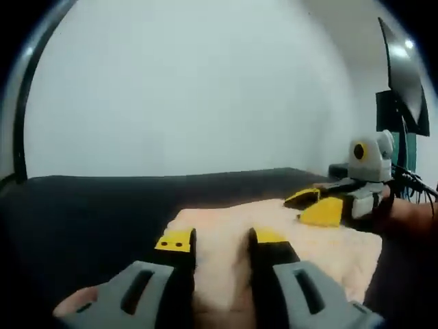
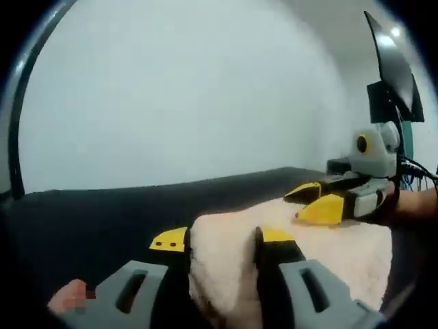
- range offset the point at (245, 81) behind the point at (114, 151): 0.18 meters
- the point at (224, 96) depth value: 0.46 meters
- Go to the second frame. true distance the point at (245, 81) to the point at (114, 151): 0.52 meters
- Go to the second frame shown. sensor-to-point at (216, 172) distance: 0.50 meters
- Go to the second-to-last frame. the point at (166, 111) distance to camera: 0.38 meters
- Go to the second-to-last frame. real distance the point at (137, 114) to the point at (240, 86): 0.36 meters
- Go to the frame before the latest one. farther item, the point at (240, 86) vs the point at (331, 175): the point at (331, 175)
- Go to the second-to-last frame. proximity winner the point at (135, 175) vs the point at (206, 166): the point at (135, 175)
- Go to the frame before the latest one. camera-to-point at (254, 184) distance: 0.40 meters
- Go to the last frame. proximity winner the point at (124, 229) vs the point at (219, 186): the point at (124, 229)
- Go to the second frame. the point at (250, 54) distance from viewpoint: 0.48 meters
